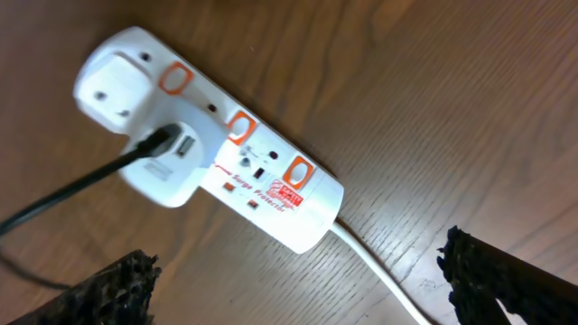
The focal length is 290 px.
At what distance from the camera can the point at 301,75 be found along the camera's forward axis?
0.734ft

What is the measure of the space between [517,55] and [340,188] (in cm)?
17.0

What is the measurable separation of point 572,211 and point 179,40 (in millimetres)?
359

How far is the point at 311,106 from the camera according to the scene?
23.0cm

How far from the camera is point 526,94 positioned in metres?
0.230

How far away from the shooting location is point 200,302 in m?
0.273

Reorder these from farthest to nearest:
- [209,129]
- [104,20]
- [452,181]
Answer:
[452,181], [104,20], [209,129]

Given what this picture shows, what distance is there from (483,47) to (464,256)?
0.674 ft

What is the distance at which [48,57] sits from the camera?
216 millimetres

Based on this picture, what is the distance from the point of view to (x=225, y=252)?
0.852 feet

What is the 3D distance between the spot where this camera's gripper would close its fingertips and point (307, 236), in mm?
137

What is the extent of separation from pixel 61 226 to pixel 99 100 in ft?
0.427

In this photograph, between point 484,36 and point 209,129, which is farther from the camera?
point 484,36

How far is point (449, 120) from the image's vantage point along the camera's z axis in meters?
0.234

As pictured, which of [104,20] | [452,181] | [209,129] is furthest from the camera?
[452,181]

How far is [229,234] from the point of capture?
0.837 feet

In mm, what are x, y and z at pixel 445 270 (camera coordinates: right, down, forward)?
(48, 33, 87)

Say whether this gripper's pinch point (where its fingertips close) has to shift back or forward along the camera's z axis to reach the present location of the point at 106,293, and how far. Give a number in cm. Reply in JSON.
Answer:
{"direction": "back", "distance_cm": 1.9}

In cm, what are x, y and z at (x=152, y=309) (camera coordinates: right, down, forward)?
(-12.6, 13.9, 27.3)

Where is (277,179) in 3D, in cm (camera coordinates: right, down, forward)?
(-0.6, 1.3, 21.6)

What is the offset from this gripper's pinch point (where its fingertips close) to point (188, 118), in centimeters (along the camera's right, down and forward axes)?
(-5.8, -6.0, 7.8)

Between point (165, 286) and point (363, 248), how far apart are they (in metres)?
0.183

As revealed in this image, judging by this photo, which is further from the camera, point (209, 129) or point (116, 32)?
point (116, 32)

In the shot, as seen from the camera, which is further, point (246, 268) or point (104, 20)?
point (246, 268)

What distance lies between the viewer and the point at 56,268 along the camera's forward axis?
0.260 meters

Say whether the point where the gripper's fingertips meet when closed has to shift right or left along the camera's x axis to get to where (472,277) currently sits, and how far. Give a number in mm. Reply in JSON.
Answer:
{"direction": "right", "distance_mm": 49}

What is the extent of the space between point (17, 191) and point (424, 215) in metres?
0.344
